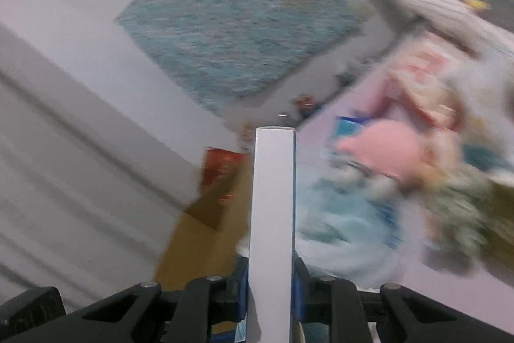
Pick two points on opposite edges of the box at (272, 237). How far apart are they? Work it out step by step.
Physical size ≈ 1.7 cm
Endpoints: (250, 236), (294, 238)
Size in pixels = √((294 - 250)² + (238 - 236)²) = 44 px
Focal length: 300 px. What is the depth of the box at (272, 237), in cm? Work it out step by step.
Depth = focal length · physical size / size in pixels = 300 · 1.7 / 44 = 11.6 cm
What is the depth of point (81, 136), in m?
1.573
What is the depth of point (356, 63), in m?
1.608
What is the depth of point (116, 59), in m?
1.668
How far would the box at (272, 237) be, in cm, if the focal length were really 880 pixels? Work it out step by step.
Depth = focal length · physical size / size in pixels = 880 · 1.7 / 44 = 34.0 cm
